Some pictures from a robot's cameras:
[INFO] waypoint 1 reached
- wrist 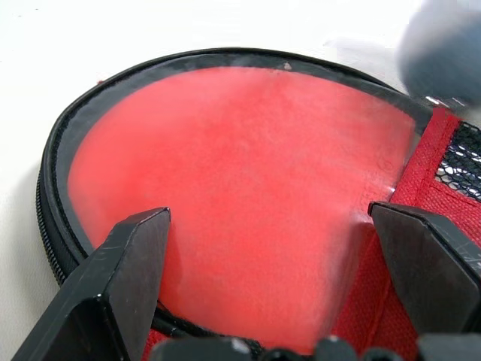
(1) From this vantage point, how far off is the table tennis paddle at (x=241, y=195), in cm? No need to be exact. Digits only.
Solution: 12
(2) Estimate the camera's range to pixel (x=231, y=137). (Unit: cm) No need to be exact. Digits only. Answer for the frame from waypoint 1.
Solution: 14
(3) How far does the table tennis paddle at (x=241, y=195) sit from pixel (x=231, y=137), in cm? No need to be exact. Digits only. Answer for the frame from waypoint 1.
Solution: 3
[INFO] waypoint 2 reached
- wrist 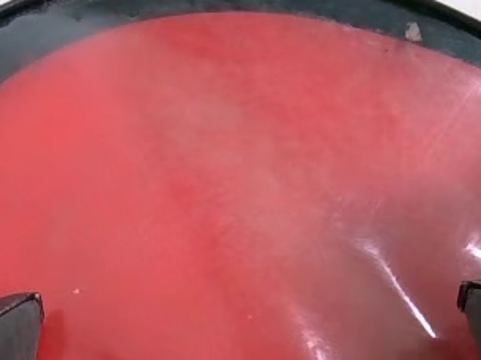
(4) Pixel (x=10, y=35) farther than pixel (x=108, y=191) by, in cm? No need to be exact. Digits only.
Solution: 3
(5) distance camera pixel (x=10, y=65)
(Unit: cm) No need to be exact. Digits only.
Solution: 15
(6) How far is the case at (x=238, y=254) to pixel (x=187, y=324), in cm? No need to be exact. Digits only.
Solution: 2
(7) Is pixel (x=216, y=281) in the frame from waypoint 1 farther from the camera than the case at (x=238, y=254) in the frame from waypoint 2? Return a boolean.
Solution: False
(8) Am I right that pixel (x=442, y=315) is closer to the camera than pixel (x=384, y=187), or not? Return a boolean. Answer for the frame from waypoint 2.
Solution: True
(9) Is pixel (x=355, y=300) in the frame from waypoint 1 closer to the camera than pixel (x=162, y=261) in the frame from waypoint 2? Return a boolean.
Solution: True
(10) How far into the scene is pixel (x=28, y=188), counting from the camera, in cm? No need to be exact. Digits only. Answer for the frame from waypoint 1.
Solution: 13
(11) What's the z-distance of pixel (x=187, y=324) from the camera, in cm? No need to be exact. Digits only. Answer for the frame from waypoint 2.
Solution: 11
